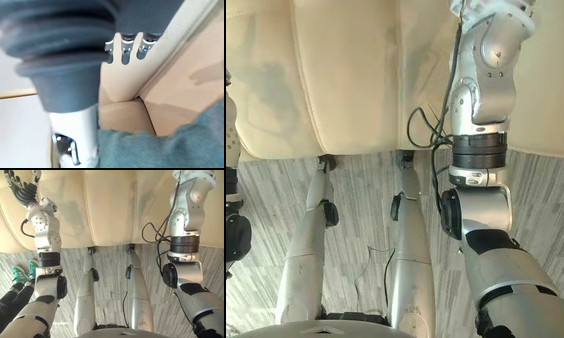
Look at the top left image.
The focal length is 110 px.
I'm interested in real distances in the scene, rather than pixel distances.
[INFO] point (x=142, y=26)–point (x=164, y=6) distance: 1.8cm
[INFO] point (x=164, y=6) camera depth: 6.3cm
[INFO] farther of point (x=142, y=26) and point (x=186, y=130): Point (x=186, y=130)
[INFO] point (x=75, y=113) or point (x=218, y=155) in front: Point (x=75, y=113)
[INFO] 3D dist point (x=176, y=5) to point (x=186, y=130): 12.5cm
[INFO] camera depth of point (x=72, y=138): 8.0cm
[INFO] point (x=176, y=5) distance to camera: 6.3cm
